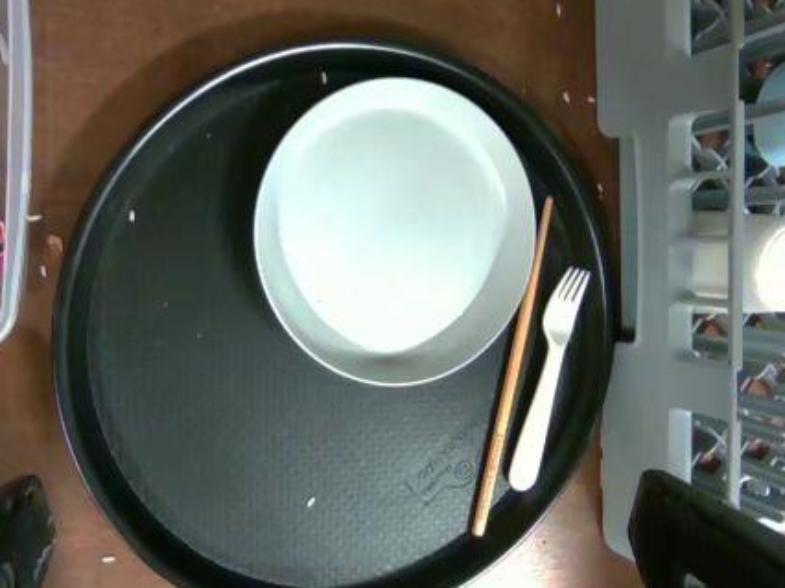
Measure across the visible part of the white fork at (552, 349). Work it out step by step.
Real size ~ 16.1 cm
Edge pixels: (516, 489), (573, 268)
Size in the image = sqrt((573 - 516)**2 + (489 - 268)**2) = 228 px
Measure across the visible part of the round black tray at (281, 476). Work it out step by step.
Real size ~ 36.0 cm
Edge pixels: (54, 331), (612, 331)
Size in the image = 612 - 54 = 558 px
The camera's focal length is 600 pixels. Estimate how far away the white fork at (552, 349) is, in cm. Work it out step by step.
Distance = focal length * real size / size in the image = 600 * 16.1 / 228 = 42.4 cm
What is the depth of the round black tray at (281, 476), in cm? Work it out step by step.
Distance = focal length * real size / size in the image = 600 * 36.0 / 558 = 38.7 cm
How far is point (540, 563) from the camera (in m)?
0.445
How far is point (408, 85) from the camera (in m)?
0.359
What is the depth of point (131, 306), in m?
0.335
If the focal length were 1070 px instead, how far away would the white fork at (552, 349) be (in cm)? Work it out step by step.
Distance = focal length * real size / size in the image = 1070 * 16.1 / 228 = 75.6 cm
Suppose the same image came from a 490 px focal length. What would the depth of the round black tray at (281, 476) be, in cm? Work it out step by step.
Distance = focal length * real size / size in the image = 490 * 36.0 / 558 = 31.6 cm
